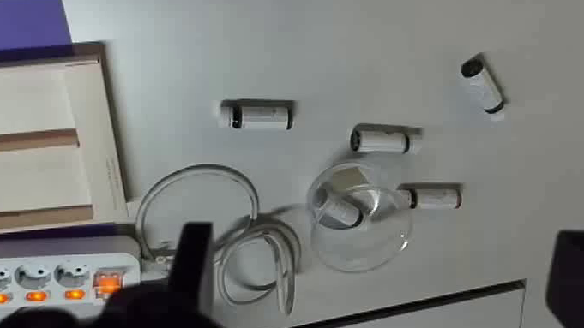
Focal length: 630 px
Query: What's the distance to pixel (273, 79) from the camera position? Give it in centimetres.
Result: 66.9 centimetres
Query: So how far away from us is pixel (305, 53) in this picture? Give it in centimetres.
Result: 66.2 centimetres
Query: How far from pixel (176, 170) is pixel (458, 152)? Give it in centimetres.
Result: 33.6 centimetres
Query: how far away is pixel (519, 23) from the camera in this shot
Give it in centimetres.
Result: 69.7 centimetres
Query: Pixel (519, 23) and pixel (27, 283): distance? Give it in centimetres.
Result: 61.4 centimetres
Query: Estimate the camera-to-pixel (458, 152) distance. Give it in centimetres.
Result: 76.4 centimetres
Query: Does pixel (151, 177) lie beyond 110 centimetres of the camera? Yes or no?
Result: No
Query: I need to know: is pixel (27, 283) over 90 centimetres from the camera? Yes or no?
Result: No
